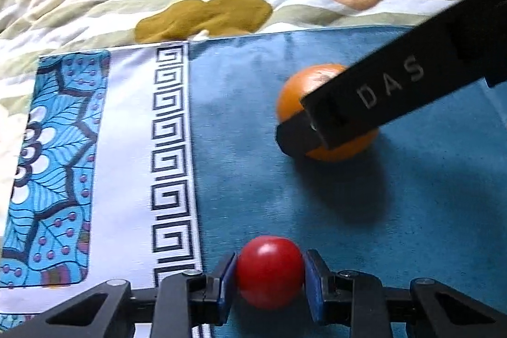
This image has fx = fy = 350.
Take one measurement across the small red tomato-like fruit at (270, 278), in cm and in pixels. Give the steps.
Actual size ~ 3.1 cm
Endpoints: (270, 235), (270, 309)
Apparent size = 309 - 235 = 74 px
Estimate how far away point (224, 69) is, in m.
0.243
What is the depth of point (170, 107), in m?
0.223
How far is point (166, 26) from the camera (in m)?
0.575
